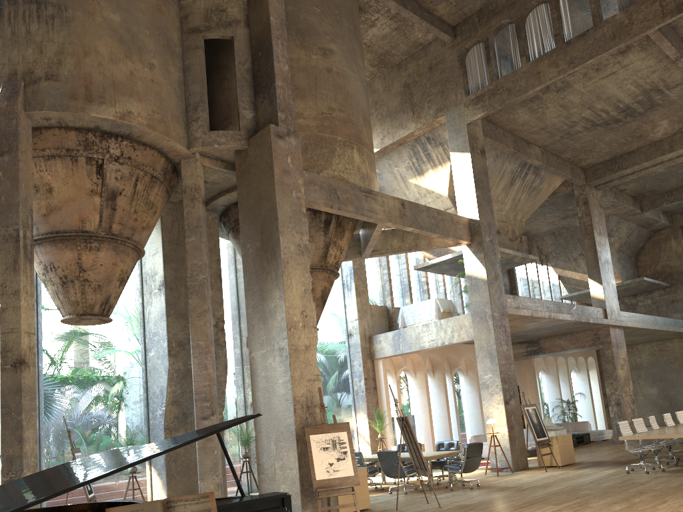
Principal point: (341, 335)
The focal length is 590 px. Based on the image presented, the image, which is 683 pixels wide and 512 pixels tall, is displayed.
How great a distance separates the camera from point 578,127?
673 inches

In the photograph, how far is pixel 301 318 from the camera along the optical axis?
9.35 m

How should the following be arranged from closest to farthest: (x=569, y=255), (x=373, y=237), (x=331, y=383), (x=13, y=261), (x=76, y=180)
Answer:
1. (x=13, y=261)
2. (x=76, y=180)
3. (x=373, y=237)
4. (x=569, y=255)
5. (x=331, y=383)

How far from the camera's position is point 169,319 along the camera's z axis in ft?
38.2

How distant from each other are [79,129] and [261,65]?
3.27 metres

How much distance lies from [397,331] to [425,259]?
170 inches

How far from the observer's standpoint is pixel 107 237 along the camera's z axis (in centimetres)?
957

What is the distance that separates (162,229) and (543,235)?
18.8 m

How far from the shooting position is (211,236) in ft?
41.5

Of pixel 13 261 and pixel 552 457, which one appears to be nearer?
pixel 13 261

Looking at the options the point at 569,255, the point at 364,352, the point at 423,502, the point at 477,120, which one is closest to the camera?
the point at 423,502

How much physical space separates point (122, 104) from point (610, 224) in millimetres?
21161

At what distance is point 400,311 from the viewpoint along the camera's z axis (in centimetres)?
1783

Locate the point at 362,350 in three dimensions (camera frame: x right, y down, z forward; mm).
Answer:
(632, 454, 17624)

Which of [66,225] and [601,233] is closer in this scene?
[66,225]

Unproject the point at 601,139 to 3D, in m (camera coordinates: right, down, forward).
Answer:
(7.98, -6.03, 18.00)

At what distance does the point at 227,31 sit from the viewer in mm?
10287

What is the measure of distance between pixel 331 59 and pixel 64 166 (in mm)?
6212

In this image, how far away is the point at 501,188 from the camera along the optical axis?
18.6 metres

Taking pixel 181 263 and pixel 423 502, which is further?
pixel 181 263

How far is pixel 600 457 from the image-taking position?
50.0 ft

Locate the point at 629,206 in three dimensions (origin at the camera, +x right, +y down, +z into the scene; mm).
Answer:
(11323, -5074, 23062)

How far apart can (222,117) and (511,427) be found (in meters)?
9.58
